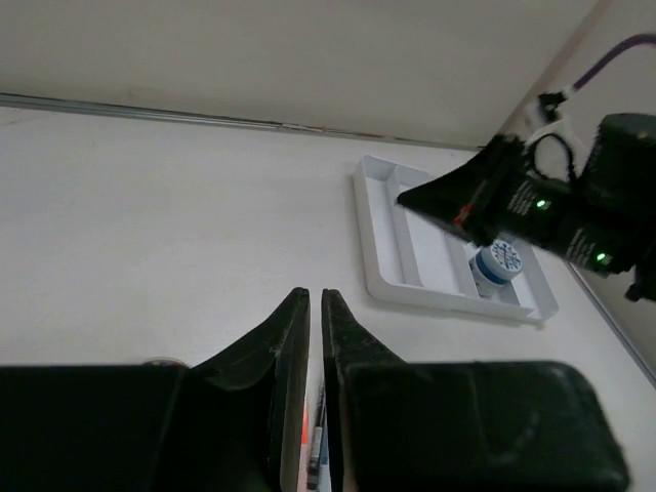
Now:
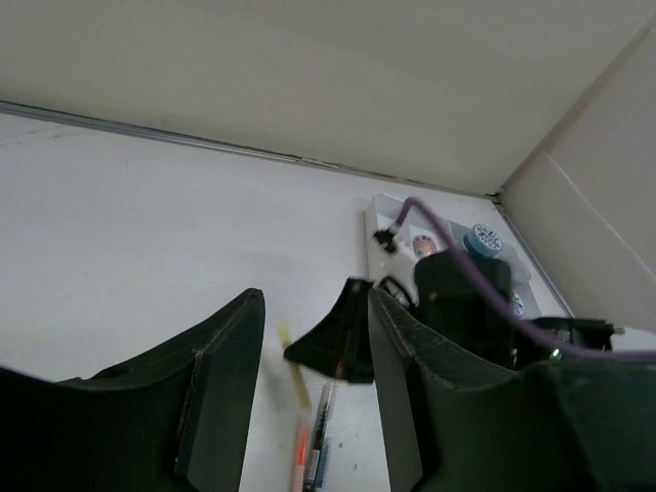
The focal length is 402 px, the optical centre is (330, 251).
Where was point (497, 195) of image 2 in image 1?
hidden
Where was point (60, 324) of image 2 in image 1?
[39, 324]
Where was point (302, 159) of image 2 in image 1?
[283, 125]
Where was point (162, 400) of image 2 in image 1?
on the gripper
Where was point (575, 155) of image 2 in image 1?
[570, 97]
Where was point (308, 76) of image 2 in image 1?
[279, 33]
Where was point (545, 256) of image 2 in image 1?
hidden
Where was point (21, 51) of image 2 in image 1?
out of view
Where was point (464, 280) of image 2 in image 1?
moved
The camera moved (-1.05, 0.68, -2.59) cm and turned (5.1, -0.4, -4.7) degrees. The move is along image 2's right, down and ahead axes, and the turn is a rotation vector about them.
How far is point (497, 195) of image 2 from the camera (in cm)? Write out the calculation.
Match in image 1: hidden, so can't triangulate
Depth by eye ≈ 106.2 cm
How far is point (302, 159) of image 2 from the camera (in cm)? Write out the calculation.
Match in image 1: (283, 125)
Lens distortion: small
With the camera's turn undone = (283, 125) rotated by (-5.1, 0.4, 4.7) degrees = (296, 160)
Disparity in x = 296 - 302 = -6 px, too small to triangulate
Depth by eye ≈ 77.8 cm
